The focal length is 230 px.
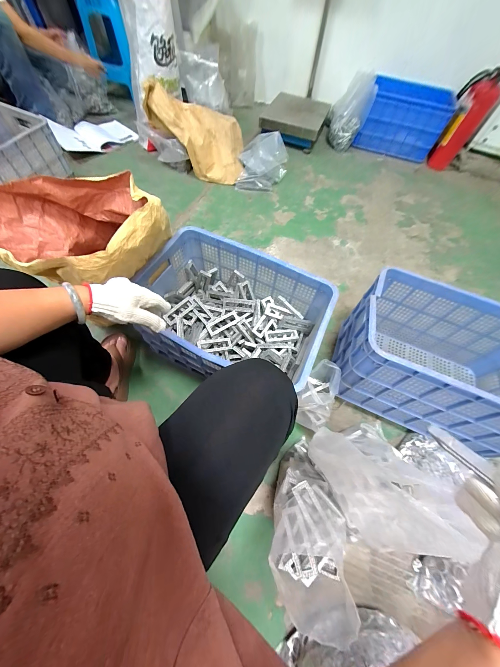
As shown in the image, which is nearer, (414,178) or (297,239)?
(297,239)

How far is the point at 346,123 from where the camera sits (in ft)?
5.031

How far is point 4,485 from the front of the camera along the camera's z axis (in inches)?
5.16

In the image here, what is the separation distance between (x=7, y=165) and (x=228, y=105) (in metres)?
1.614

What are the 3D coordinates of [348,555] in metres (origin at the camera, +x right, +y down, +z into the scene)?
(0.255, 0.574, 0.589)

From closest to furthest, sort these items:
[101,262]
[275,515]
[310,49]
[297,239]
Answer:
[101,262]
[275,515]
[297,239]
[310,49]

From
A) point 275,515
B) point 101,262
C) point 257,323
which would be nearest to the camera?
point 101,262

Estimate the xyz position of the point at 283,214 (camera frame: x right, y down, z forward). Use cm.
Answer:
(17.8, -63.9, 122.7)

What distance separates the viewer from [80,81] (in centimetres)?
126.9

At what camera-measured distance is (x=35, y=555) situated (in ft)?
0.381

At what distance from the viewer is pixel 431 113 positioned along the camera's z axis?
56.33 inches

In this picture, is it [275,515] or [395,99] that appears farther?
[395,99]

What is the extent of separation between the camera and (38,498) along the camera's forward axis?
0.441 ft

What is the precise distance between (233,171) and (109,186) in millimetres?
953

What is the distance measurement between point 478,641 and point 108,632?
25.7 centimetres

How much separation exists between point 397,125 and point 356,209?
78.9cm

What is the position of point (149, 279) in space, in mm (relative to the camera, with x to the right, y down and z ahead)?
(-292, -158, 663)

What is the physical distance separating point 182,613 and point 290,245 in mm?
1171

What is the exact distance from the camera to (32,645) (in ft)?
0.312

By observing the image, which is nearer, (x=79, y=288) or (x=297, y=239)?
(x=79, y=288)

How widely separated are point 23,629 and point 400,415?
0.809m

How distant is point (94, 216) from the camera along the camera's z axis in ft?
1.989

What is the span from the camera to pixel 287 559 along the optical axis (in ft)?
1.570
